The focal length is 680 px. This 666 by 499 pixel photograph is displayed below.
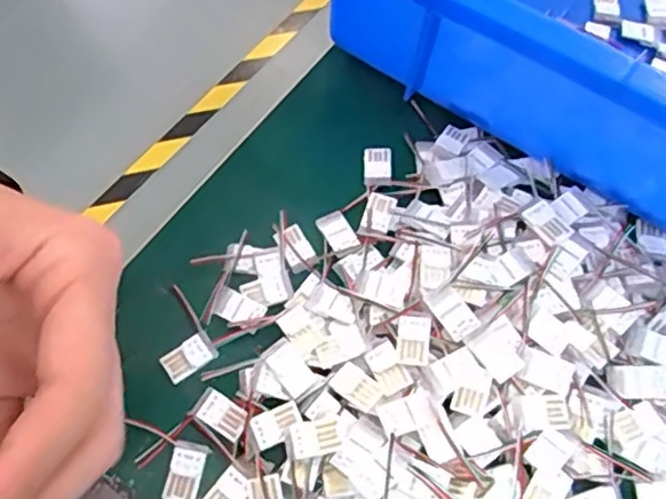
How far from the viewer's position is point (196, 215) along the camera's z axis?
283 mm

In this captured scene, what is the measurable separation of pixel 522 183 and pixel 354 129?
7.8 centimetres

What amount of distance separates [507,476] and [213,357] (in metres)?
0.111

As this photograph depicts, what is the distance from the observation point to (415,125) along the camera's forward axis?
31.4cm

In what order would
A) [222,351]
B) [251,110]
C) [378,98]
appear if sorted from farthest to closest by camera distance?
[251,110], [378,98], [222,351]

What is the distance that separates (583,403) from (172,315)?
153 millimetres

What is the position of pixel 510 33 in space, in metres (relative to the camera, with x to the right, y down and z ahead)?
(0.063, -0.077, 0.246)

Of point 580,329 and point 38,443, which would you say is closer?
point 38,443

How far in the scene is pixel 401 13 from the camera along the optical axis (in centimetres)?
27.1

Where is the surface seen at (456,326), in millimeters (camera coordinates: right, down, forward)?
(44, 28, 252)

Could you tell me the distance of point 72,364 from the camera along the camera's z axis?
6.61 inches

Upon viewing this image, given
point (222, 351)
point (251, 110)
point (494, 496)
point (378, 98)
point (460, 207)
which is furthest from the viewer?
point (251, 110)

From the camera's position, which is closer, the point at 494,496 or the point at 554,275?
the point at 494,496

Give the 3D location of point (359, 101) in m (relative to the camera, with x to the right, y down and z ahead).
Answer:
(0.013, -0.070, 0.322)

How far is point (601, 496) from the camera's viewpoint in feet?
0.787

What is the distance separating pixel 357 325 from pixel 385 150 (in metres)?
0.087

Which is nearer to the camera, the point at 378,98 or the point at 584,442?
the point at 584,442

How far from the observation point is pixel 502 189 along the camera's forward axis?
288 mm

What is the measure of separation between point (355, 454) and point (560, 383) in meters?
0.076

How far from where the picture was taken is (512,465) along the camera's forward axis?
0.237 meters

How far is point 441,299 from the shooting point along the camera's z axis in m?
0.253

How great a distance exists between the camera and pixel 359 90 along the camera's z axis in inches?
12.76

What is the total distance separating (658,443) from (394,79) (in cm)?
18.3
